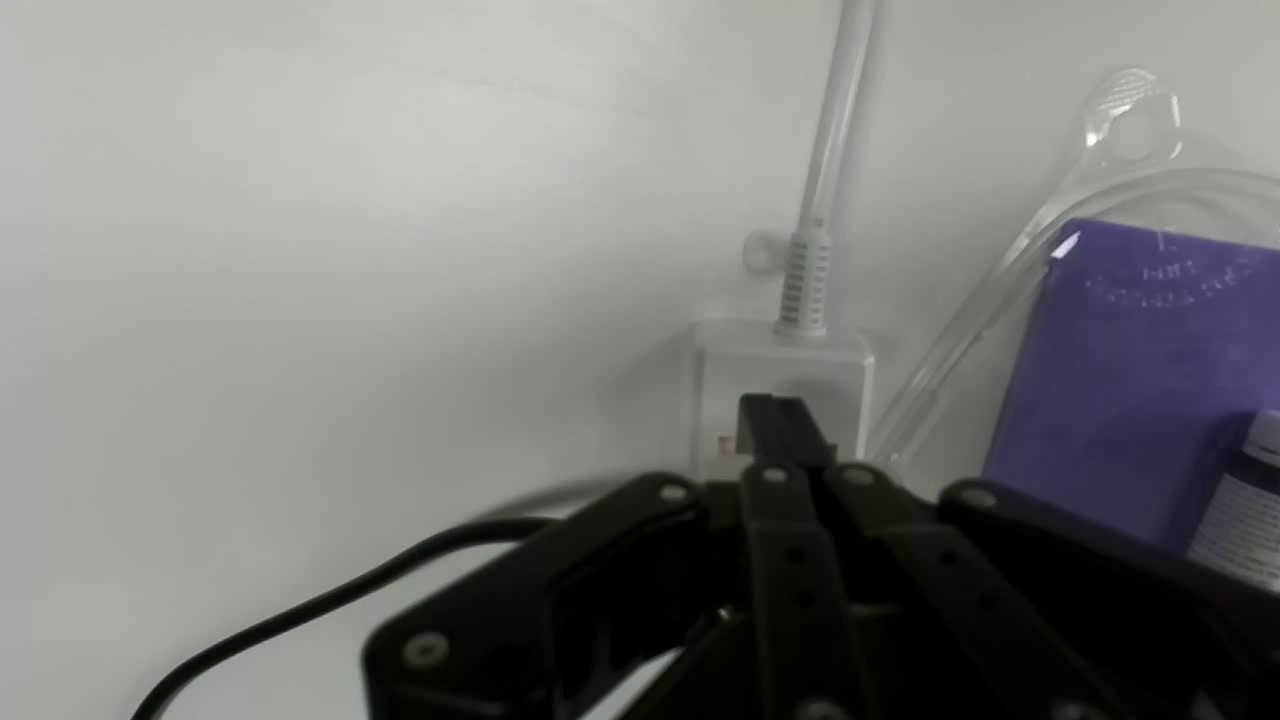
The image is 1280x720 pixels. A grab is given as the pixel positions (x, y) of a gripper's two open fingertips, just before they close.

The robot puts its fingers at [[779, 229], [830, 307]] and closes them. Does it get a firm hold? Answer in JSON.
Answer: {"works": false, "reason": "slips"}

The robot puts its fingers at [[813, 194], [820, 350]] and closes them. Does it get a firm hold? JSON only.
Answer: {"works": true}

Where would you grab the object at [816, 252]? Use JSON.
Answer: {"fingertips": [[748, 261], [861, 280]]}

